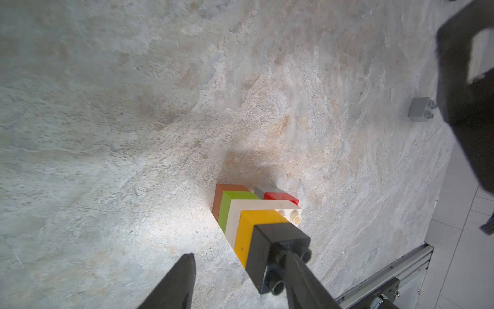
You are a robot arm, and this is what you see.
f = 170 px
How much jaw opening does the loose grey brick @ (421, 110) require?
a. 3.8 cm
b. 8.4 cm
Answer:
a
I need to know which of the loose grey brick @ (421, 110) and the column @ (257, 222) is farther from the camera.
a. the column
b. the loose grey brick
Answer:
b
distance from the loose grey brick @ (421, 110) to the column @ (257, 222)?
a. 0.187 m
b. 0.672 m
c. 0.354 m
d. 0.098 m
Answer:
c
